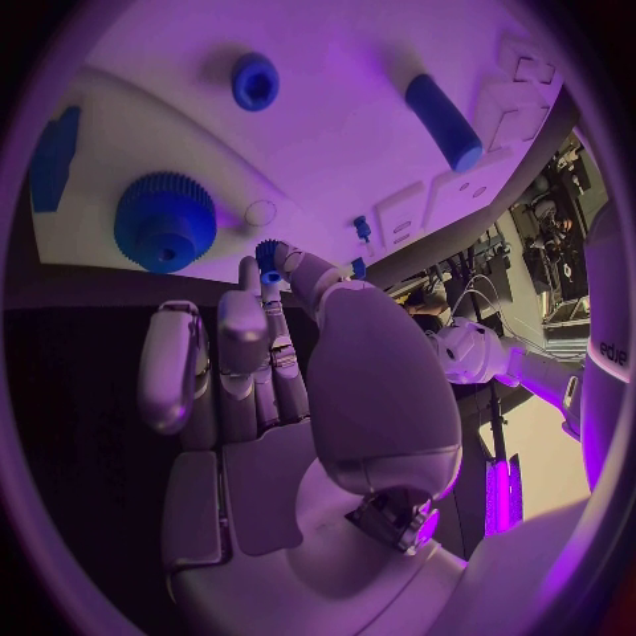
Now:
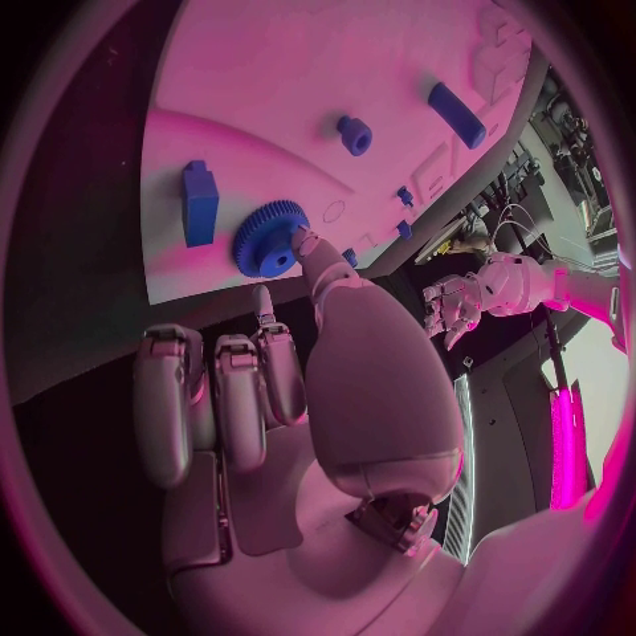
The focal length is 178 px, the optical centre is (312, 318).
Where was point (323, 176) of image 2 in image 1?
[238, 157]
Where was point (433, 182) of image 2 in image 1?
[400, 225]
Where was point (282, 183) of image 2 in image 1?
[176, 150]
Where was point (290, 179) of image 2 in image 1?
[187, 147]
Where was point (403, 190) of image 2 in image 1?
[361, 220]
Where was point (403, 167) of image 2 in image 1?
[364, 190]
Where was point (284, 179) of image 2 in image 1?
[177, 145]
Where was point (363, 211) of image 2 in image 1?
[304, 228]
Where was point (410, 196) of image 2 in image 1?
[367, 230]
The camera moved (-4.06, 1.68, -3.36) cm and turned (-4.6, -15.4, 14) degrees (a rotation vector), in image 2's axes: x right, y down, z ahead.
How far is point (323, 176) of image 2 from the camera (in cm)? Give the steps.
Match in image 1: (238, 157)
Lens distortion: too large to triangulate
Depth by eye: about 10.8 cm
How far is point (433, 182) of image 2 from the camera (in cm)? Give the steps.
Match in image 1: (400, 225)
Lens distortion: too large to triangulate
Depth by eye: about 17.7 cm
